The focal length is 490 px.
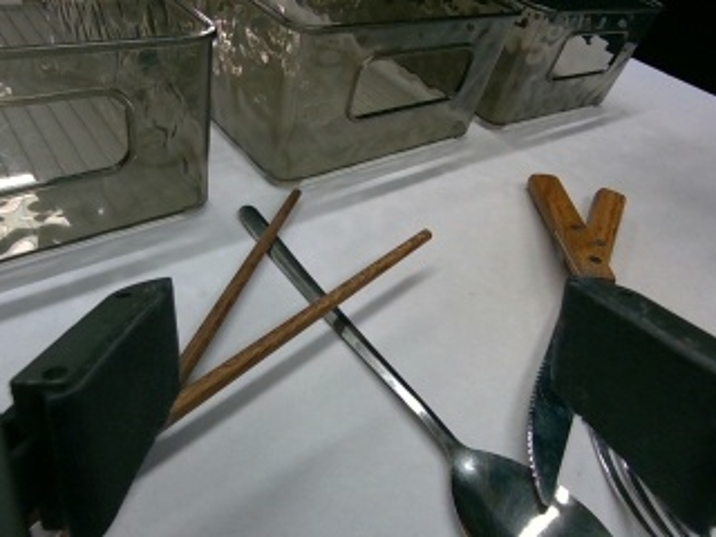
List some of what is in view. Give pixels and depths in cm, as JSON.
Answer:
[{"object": "knife blade", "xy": [544, 426], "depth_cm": 16.3}, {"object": "spoon", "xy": [363, 354], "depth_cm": 17.4}]

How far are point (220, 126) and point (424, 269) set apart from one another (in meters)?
0.139

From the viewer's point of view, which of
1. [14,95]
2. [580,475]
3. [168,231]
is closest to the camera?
[14,95]

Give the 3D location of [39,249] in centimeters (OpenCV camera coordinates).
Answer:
(-11.6, -0.7, 16.8)

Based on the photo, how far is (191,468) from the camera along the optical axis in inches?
5.21

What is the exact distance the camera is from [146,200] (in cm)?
18.6

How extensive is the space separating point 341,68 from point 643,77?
0.428 meters

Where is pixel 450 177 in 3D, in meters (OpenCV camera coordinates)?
(0.052, -0.051, 0.276)

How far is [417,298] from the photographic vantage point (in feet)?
0.659

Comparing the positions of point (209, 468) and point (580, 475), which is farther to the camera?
point (580, 475)

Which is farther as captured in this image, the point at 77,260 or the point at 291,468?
the point at 77,260

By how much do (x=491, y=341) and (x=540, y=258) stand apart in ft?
0.223

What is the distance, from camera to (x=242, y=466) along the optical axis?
0.447 feet

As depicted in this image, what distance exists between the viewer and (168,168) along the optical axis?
0.605ft

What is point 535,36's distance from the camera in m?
0.290

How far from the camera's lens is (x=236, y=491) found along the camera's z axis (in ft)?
0.430

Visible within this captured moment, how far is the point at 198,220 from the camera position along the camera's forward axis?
0.674 feet

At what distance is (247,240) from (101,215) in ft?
0.187
